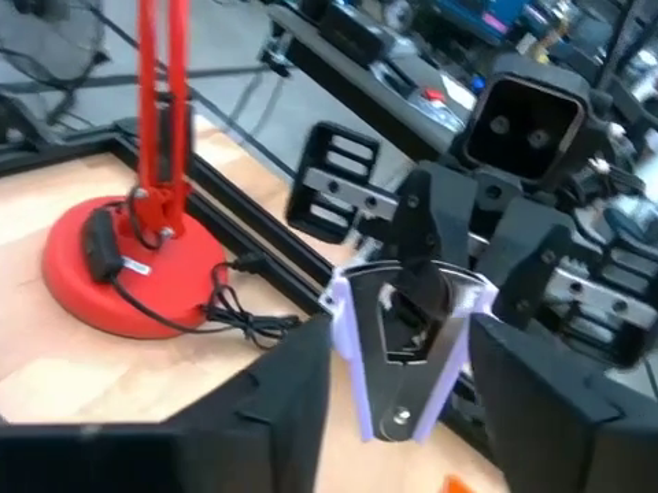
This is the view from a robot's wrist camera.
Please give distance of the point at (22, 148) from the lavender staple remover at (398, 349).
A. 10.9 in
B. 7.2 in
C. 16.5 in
C

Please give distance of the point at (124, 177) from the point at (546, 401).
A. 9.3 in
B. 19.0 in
B

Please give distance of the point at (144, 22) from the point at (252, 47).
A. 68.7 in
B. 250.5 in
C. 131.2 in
C

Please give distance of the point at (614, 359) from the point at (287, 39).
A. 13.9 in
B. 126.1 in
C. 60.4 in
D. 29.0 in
D

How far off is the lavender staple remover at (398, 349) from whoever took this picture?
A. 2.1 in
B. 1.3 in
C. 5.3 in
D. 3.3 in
C

